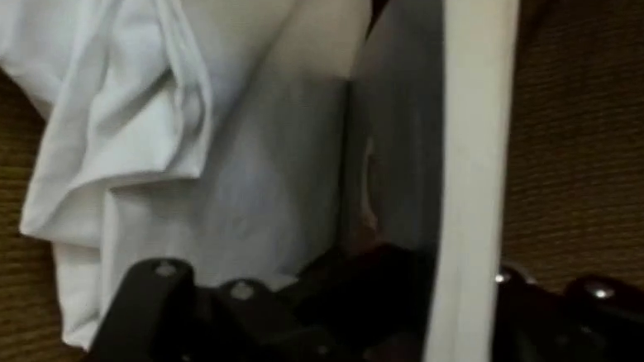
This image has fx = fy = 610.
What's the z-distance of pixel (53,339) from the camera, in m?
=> 0.182 meters
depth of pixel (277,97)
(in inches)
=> 9.3 inches
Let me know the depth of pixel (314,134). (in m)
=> 0.257 meters
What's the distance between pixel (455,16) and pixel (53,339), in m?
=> 0.149 meters
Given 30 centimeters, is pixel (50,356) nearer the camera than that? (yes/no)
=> yes
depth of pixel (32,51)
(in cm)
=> 16.3 centimeters
